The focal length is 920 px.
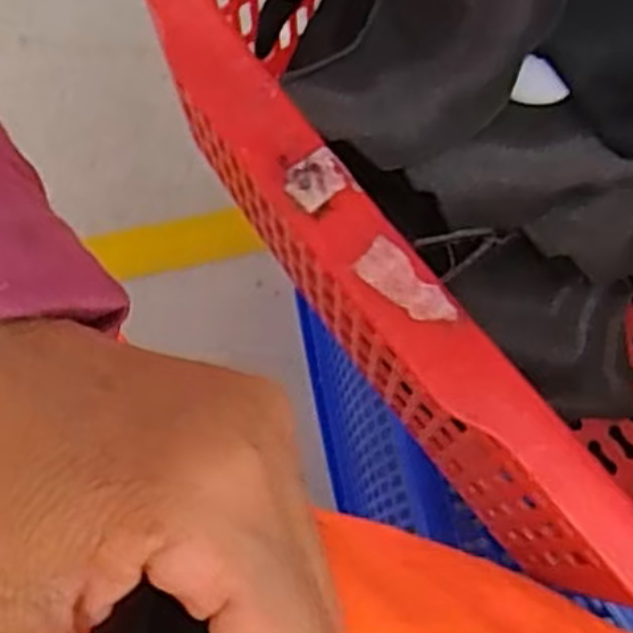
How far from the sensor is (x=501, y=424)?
0.878ft

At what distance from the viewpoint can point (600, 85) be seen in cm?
44.2

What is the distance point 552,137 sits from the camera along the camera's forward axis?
0.44m

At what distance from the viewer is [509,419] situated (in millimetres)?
268

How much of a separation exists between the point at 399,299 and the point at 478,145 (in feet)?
0.59

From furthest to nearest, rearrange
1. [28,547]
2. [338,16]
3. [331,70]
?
[338,16] > [331,70] > [28,547]

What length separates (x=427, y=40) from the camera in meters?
0.44

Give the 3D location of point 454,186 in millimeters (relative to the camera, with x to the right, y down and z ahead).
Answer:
(64, -61, 426)

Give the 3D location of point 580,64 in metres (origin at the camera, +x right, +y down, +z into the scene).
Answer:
(0.125, -0.120, 0.436)

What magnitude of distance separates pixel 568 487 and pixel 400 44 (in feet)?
0.84

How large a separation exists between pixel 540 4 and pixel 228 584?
0.35 metres

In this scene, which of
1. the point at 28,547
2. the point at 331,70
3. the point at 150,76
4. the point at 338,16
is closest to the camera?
the point at 28,547

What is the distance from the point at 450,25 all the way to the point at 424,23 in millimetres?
13

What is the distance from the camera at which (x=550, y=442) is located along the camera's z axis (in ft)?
0.88

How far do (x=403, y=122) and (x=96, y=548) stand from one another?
30.9cm

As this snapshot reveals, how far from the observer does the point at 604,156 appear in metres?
0.45

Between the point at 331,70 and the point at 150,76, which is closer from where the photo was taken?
the point at 331,70

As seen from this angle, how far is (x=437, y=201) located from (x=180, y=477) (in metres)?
0.30

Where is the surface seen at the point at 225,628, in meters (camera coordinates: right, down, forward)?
(-0.015, 0.053, 0.157)

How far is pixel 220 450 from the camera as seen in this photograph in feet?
0.50

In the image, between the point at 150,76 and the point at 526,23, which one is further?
the point at 150,76

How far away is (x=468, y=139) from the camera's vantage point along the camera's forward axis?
433 millimetres

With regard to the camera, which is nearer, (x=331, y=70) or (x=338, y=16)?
(x=331, y=70)
